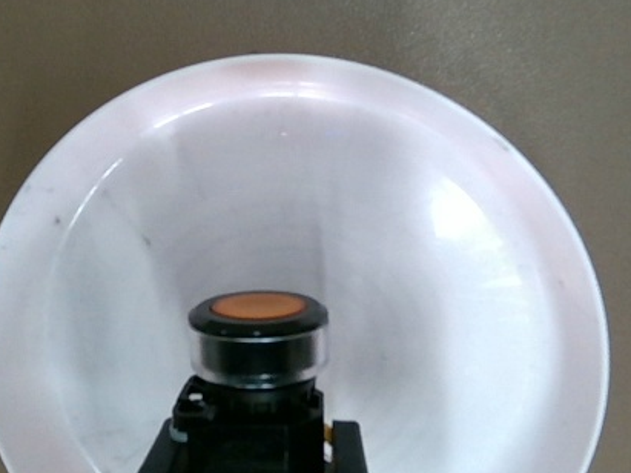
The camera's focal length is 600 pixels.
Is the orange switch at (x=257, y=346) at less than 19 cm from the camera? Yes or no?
yes
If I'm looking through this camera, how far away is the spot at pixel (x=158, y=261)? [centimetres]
18.3 cm
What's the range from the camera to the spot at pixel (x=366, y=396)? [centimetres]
18.8 cm
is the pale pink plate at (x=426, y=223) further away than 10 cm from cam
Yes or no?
yes
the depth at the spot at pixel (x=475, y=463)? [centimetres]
18.8 cm
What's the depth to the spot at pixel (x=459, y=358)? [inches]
7.2 in
